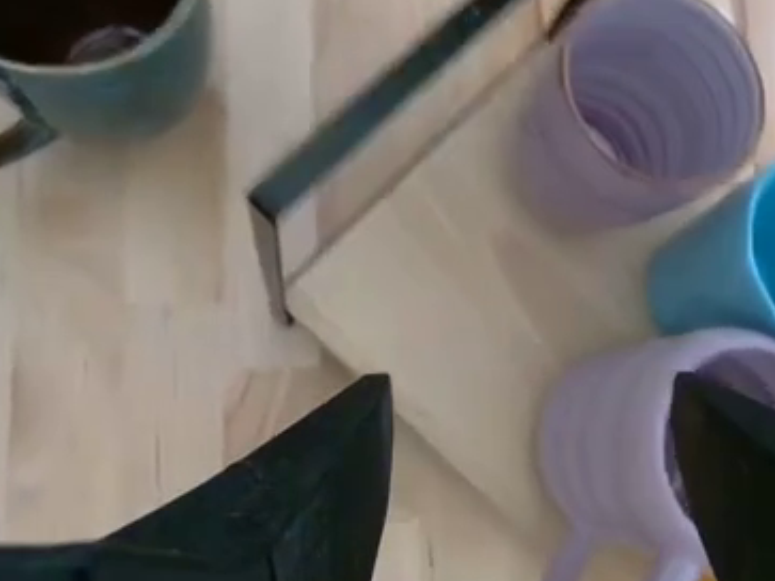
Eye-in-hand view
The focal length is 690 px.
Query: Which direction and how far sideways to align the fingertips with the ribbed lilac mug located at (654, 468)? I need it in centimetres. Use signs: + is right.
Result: 5.1
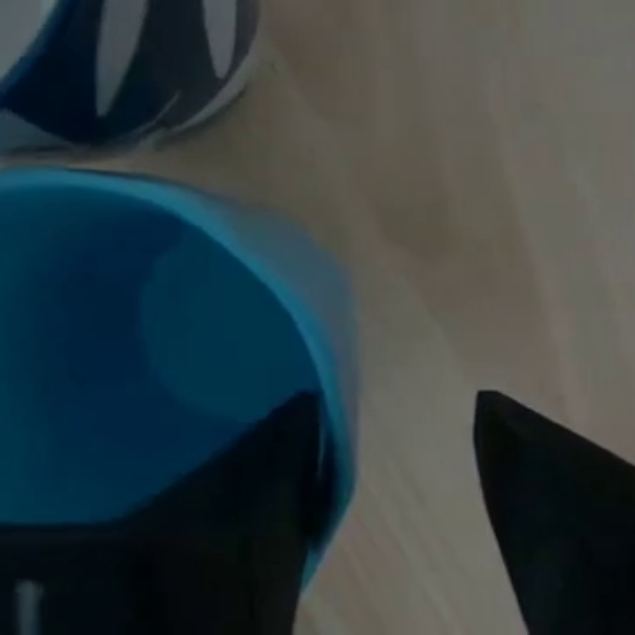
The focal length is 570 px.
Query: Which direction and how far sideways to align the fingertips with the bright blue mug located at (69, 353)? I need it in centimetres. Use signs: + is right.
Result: -8.1
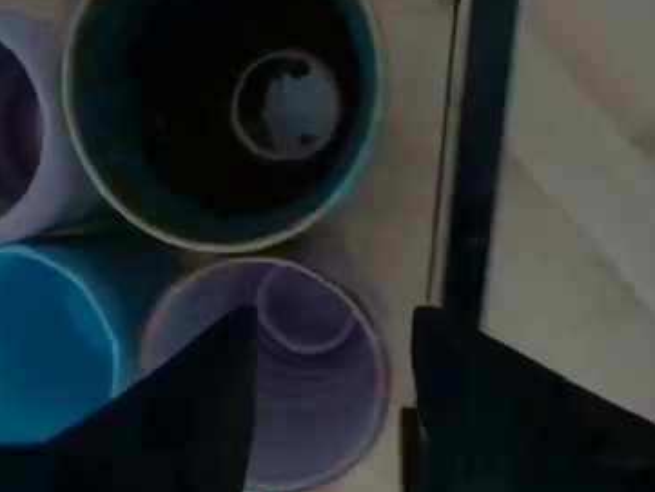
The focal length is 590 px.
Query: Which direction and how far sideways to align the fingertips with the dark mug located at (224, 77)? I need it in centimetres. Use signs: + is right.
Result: -4.2
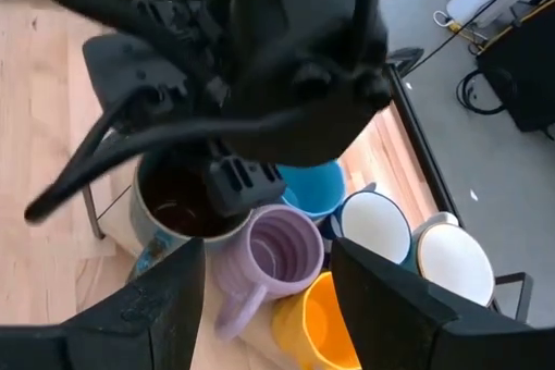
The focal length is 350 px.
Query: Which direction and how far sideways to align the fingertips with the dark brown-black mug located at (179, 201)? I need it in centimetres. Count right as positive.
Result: -6.8
